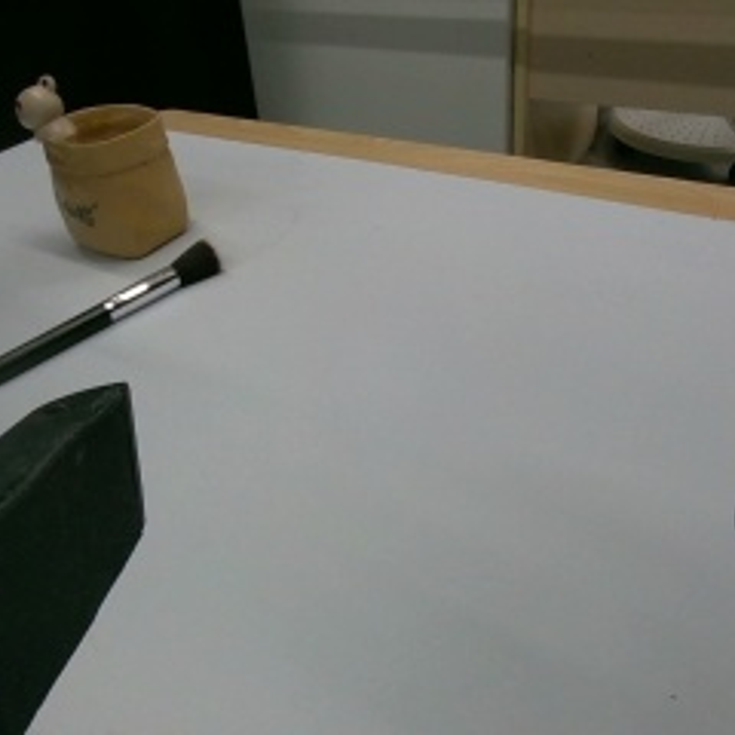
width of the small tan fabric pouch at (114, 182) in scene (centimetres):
7.6
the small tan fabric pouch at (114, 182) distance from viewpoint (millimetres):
396
